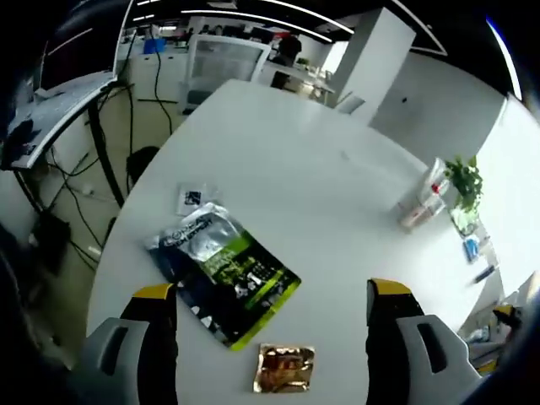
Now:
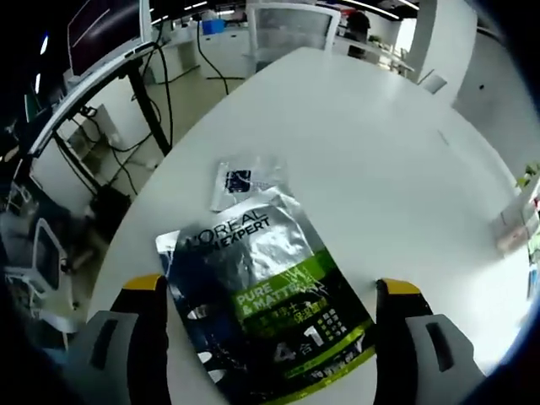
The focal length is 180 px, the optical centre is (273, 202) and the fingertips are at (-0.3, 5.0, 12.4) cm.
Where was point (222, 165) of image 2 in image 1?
[181, 187]
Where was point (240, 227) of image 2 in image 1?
[196, 226]
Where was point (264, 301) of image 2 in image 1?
[220, 263]
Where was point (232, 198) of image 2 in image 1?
[189, 209]
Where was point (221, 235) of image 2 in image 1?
[186, 233]
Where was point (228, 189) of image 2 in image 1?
[186, 203]
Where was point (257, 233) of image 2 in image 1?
[206, 228]
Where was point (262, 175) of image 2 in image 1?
[207, 195]
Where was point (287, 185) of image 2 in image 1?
[219, 200]
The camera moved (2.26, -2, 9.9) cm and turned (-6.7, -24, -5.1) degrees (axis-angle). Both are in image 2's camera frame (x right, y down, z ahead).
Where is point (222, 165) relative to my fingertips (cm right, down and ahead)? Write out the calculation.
Match in image 1: (181, 187)
Lens distortion: too large to triangulate
Depth ≈ 17.1 cm
Right of the camera ≈ -5.1 cm
Down from the camera ≈ -3.6 cm
Offset = (right, down, depth) − fingertips = (-5.1, -3.6, 17.1) − (-0.3, 5.0, 12.4) = (-4.8, -8.6, 4.7) cm
Between the fingers? no
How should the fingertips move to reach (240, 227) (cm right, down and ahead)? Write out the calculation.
Match in image 1: (196, 226)
Lens distortion: too large to triangulate
Depth ≈ 13.4 cm
Right of the camera = (x − centre x) × depth ÷ focal length = (240 − 273) × 13.4 ÷ 180 = -2.5 cm
Down from the camera = (y − centre y) × depth ÷ focal length = (227 − 202) × 13.4 ÷ 180 = 1.9 cm
Offset = (right, down, depth) − fingertips = (-2.5, 1.9, 13.4) − (-0.3, 5.0, 12.4) = (-2.2, -3.1, 1.0) cm
Between the fingers? no
